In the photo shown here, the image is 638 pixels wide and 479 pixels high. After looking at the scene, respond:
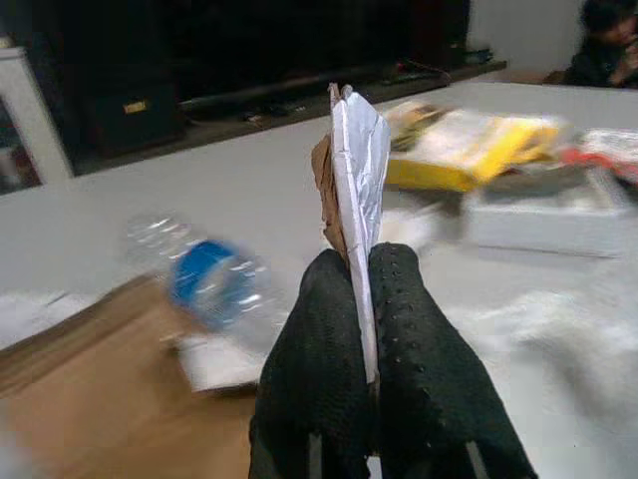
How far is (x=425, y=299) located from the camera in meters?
0.07

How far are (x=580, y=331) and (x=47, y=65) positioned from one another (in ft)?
3.91

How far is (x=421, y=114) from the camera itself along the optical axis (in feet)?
1.35

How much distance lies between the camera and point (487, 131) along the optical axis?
354 millimetres

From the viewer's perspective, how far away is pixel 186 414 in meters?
0.18

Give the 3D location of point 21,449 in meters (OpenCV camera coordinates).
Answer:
(-0.129, 0.090, 0.173)

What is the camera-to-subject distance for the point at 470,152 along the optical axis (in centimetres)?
34.2

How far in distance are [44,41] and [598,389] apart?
1209mm

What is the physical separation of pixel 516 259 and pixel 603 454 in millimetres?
151

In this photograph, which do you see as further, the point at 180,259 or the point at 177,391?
the point at 180,259

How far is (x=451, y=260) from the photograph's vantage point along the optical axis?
11.96 inches

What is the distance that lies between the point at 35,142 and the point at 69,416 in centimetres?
93.7

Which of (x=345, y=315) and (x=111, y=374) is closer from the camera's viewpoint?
(x=345, y=315)

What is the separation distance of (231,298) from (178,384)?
6.2 cm

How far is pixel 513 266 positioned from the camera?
0.29 meters

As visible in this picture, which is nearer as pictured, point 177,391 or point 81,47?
point 177,391

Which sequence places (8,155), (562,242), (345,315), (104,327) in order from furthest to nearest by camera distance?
(8,155) > (562,242) > (104,327) > (345,315)

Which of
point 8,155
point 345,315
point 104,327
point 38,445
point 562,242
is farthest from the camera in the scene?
point 8,155

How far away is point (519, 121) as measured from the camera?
0.34 metres

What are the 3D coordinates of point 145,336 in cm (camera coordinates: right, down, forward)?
(-9.9, 5.5, 22.6)

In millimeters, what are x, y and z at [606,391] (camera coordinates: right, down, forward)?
(142, 75, 198)

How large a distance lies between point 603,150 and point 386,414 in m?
0.47

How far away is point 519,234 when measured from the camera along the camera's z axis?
29.6cm
